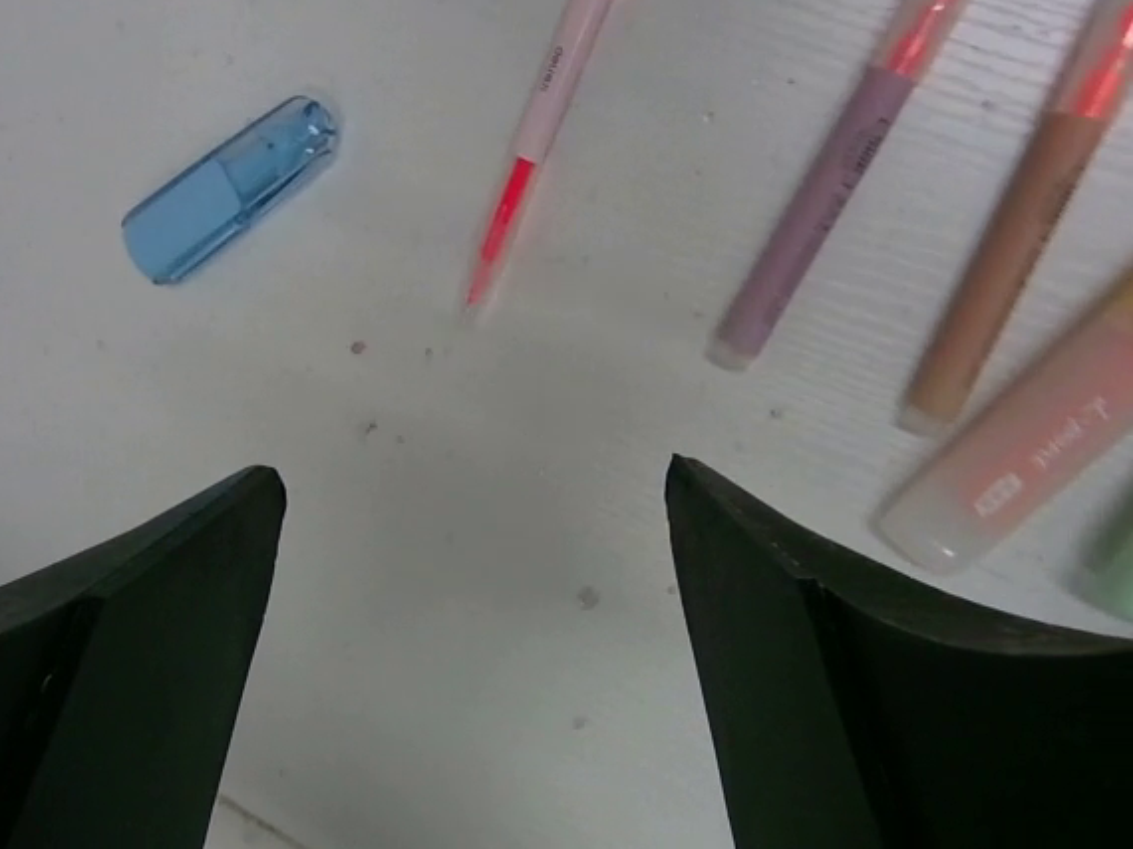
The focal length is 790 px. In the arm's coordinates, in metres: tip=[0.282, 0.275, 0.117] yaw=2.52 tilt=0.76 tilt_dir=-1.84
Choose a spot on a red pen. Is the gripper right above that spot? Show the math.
Red pen: pixel (587, 8)
Where the gripper would land: (579, 392)
Error right in the image: about 0.003 m
Error up in the image: about 0.104 m
Image right, in the arm's axes = (cos(yaw), sin(yaw)) = (cos(2.52), sin(2.52)) = (-0.813, 0.582)
Image up, in the arm's axes = (-sin(yaw), cos(yaw)) = (-0.582, -0.813)
Move = error right * image right + error up * image up = 0.003 * (-0.813, 0.582) + 0.104 * (-0.582, -0.813) = (-0.063, -0.083) m
Goal = tip + move = (0.282, 0.275) + (-0.063, -0.083) = (0.219, 0.192) m
Length of the move = sqrt((-0.063)^2 + (-0.083)^2) = 0.104 m
Lined up (within 0.02 m)? 0.104 >= 0.02, so no
